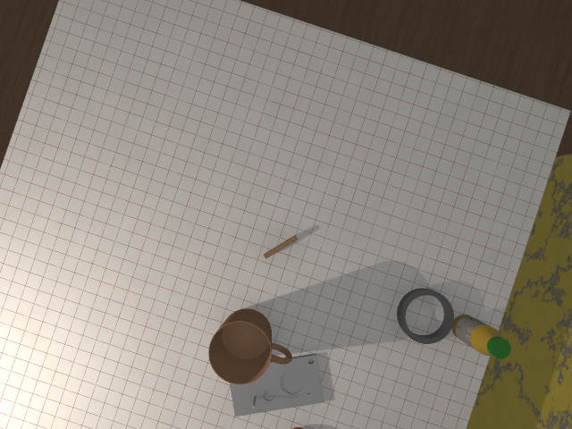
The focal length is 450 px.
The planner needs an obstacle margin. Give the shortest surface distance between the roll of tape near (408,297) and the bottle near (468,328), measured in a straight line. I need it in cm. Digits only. 0.8
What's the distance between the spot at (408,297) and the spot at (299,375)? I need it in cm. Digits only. 23.8
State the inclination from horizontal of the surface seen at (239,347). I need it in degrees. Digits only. 0
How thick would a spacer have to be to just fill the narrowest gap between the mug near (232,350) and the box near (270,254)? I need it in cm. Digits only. 9.5
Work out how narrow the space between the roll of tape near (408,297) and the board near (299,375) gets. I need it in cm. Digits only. 15.8
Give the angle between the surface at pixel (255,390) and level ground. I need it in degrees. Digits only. 0
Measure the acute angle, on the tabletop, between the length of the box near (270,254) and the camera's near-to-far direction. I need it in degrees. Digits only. 63
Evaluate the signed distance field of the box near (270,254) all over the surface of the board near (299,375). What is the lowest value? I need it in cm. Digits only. 18.3
